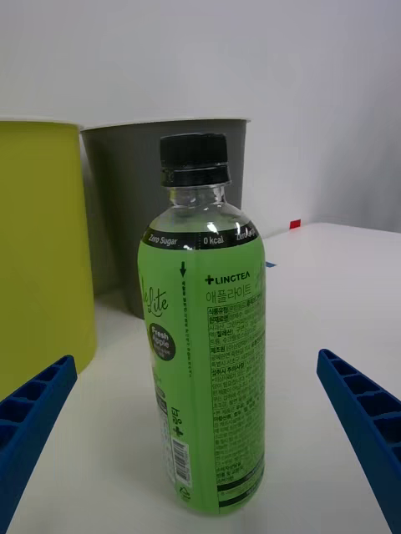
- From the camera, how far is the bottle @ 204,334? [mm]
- 144 millimeters
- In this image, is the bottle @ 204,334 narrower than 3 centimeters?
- no
